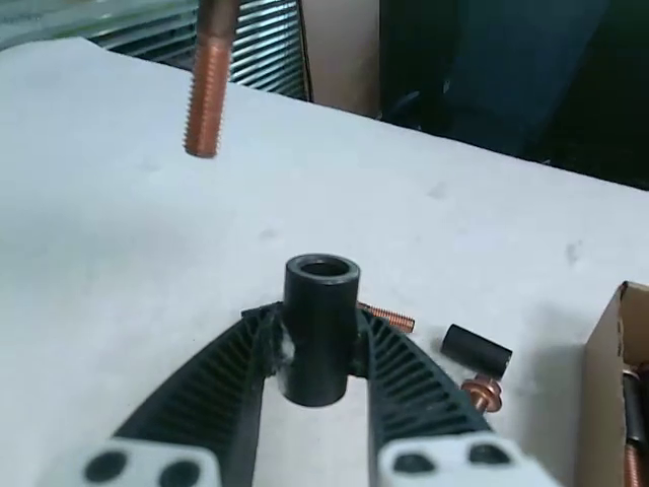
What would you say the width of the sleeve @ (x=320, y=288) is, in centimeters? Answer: 2.0 cm
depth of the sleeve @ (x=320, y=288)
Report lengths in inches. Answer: 4.6 in
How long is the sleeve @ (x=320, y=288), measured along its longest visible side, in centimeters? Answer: 4.3 cm
